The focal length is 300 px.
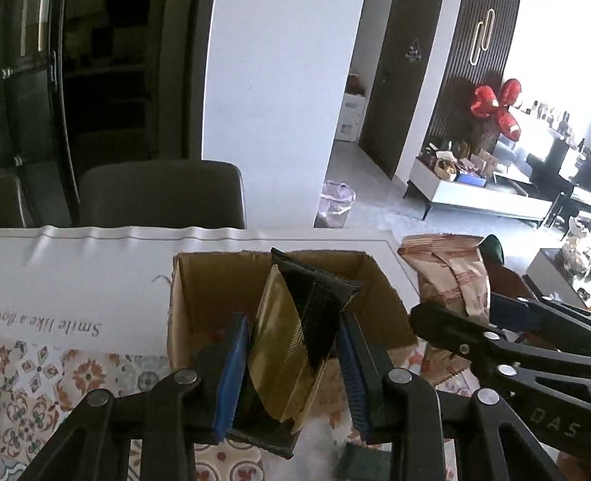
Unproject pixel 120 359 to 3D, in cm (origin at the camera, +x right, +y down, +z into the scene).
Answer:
(-24.0, 16.2, 33.8)

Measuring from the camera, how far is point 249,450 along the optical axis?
0.934 feet

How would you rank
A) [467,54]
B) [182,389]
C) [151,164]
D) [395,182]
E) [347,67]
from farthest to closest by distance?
[395,182] > [467,54] > [347,67] > [151,164] > [182,389]

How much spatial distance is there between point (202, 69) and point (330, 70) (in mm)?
529

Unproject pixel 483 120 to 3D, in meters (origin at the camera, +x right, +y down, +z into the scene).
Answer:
(1.602, -1.020, 2.053)

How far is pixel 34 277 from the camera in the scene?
15.66 inches

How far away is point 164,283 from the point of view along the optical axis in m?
0.463

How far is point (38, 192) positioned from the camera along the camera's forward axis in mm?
1209

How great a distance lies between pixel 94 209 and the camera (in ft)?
1.742

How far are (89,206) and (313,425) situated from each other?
585mm

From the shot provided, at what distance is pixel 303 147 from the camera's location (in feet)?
4.384

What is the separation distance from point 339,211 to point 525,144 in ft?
7.869

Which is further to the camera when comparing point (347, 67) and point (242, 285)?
point (347, 67)

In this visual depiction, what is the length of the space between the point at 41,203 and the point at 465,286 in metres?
1.904

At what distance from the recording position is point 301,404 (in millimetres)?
105

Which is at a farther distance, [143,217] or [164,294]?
[143,217]

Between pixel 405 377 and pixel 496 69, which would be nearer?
pixel 405 377

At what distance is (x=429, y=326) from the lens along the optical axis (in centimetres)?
13.3

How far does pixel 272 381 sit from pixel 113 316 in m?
0.396

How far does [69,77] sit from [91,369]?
2.736 m

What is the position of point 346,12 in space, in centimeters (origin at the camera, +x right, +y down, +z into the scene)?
(21.2, -93.6, 96.2)

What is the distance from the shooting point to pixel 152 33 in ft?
3.405

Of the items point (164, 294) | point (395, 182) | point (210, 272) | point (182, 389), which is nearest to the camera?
point (182, 389)
